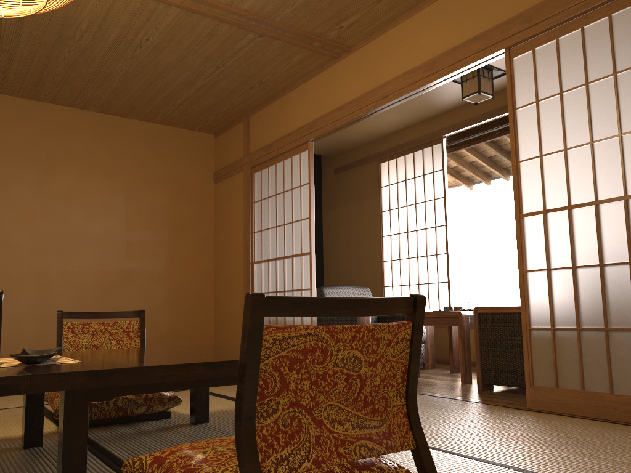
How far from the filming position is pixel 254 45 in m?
4.09

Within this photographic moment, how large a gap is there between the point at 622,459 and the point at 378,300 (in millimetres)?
1229

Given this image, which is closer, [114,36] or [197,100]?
[114,36]

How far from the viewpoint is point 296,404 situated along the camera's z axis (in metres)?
1.11

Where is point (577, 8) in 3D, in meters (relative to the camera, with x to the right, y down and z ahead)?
(1.28, -1.17, 2.68)

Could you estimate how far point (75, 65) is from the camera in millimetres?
4352

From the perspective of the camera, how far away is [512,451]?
196cm

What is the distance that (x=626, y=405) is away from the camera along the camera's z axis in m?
2.41

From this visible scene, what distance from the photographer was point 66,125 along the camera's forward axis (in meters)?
5.17

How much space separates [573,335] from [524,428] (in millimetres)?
2763

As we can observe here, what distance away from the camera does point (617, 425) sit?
2.37 meters

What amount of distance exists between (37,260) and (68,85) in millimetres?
1568

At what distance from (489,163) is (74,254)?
4.79m

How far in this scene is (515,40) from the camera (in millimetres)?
2956

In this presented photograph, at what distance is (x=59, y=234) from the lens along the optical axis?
5033 millimetres

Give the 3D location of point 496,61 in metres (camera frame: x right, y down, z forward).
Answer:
(1.46, -1.50, 4.41)

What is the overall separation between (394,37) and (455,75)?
643mm

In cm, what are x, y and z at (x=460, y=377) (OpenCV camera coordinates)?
(111, 100, 419)

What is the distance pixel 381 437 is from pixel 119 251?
15.2ft

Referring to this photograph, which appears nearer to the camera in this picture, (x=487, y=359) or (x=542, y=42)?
(x=542, y=42)

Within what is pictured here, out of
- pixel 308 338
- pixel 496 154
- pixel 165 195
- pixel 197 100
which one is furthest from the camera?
pixel 496 154

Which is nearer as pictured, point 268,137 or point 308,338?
point 308,338

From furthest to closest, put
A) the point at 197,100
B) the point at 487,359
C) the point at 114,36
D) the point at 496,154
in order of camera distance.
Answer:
the point at 496,154, the point at 197,100, the point at 114,36, the point at 487,359
